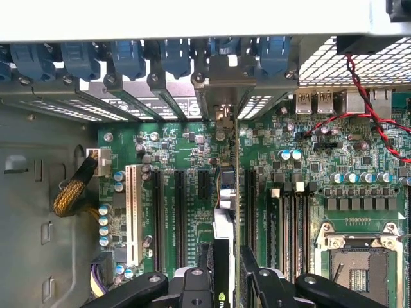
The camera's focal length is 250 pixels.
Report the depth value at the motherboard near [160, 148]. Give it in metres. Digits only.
0.225

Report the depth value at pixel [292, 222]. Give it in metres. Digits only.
0.221

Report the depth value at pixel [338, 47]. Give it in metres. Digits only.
0.097

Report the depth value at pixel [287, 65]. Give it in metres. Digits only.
0.113

